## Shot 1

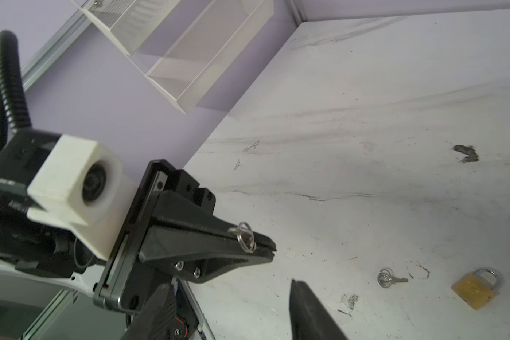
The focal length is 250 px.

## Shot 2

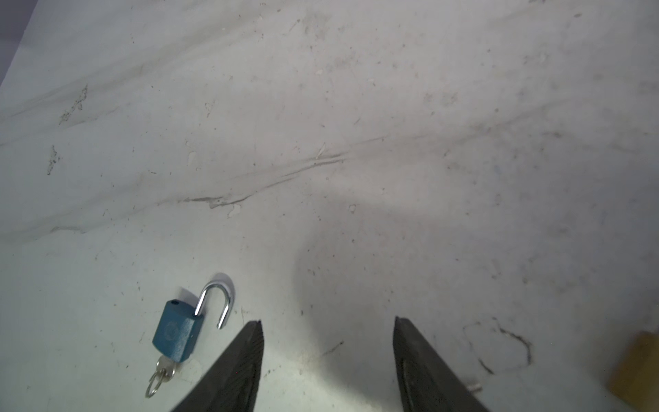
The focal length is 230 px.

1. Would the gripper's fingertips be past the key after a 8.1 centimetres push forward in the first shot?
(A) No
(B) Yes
(A)
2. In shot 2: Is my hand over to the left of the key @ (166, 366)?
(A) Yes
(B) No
(B)
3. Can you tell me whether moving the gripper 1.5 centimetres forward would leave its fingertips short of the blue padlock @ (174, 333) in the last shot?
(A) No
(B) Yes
(B)
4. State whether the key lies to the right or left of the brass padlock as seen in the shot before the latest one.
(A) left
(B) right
(A)
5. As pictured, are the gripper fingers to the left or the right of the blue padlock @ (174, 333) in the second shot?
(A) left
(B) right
(B)
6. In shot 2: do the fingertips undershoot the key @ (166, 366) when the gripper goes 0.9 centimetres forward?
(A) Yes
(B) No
(A)
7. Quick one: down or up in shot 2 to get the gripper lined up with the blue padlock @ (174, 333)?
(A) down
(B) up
(A)
